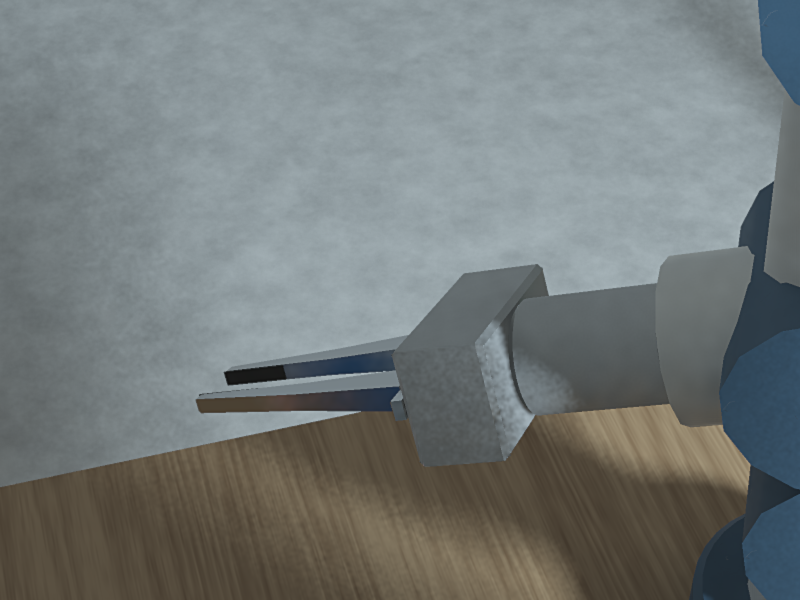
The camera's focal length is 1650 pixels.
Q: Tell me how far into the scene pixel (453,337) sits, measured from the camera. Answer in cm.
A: From where the picture was taken, pixel (453,337) is about 68.9 centimeters away.
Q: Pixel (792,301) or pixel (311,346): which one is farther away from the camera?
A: Of pixel (792,301) and pixel (311,346), the more remote from the camera is pixel (311,346).
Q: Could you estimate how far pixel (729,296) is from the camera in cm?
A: Relative to the camera, pixel (729,296) sits at a depth of 65.5 centimeters.
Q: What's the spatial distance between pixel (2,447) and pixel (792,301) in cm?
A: The distance separating pixel (2,447) and pixel (792,301) is roughly 162.6 centimeters.
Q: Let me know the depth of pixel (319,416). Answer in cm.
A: The depth of pixel (319,416) is 213.7 centimeters.
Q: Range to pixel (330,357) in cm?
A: The depth at pixel (330,357) is 77.8 centimeters.
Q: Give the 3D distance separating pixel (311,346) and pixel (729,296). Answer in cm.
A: In the real scene, pixel (311,346) and pixel (729,296) are separated by 159.9 centimeters, point to point.
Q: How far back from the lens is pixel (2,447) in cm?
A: From the lens, pixel (2,447) is about 209.8 centimeters away.
